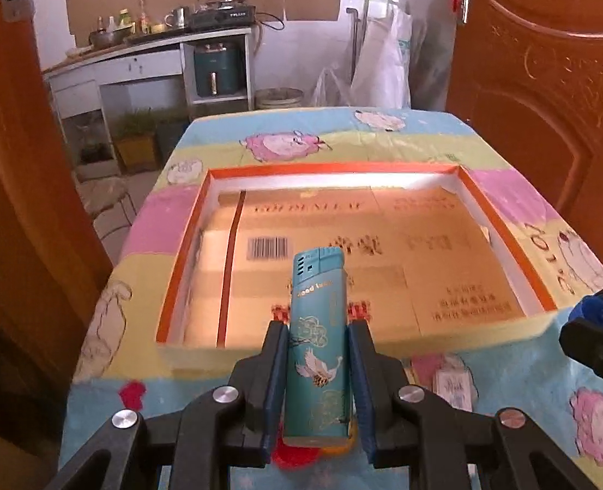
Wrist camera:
Of point column 236, row 38 and point column 344, row 302, the one farther from the camera is point column 236, row 38.
The front-to-back separation from point column 304, row 155 back to point column 95, row 109 is 103 cm.
Relative to the camera, point column 224, row 95 sits at a depth of 163 cm.
The distance between the lens and point column 424, row 34 is 138 cm.
The distance of point column 191, row 50 from point column 236, row 38 is about 24 cm.
In this image, the depth of point column 191, row 50 is roughly 143 cm.
Point column 344, row 302 lies at a distance from point column 224, row 95 of about 176 cm.
